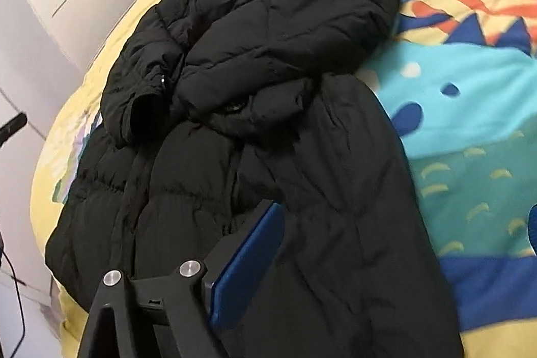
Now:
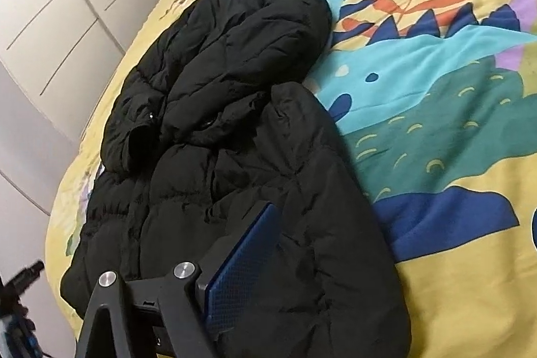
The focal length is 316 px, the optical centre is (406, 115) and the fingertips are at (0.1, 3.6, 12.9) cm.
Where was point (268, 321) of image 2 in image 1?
out of view
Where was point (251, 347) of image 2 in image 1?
out of view
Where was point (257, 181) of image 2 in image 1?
[293, 203]
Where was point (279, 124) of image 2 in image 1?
[332, 135]
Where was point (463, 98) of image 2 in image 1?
out of view
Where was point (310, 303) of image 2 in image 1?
out of view
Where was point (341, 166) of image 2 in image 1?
[405, 203]
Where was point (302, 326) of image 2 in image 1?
out of view
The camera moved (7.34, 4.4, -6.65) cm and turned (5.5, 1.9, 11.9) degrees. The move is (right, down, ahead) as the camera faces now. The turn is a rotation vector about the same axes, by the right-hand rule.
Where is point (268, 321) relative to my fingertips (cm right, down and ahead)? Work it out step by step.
Same point in image 1: out of view, so can't triangulate
Depth ≈ 18.6 cm
Right of the camera ≈ -10.5 cm
Down from the camera ≈ 15.7 cm
Offset = (right, down, depth) - fingertips = (-10.5, 15.7, 18.6) - (0.1, 3.6, 12.9) = (-10.6, 12.1, 5.7) cm
Would closing now pinch that exact spot? no
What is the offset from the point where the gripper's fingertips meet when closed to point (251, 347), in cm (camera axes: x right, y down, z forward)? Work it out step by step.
Same point in image 1: out of view, so can't triangulate
Depth ≈ 17.8 cm
Right of the camera ≈ -12.4 cm
Down from the camera ≈ 18.6 cm
Offset = (right, down, depth) - fingertips = (-12.4, 18.6, 17.8) - (0.1, 3.6, 12.9) = (-12.5, 15.0, 4.9) cm
Would closing now pinch that exact spot? no
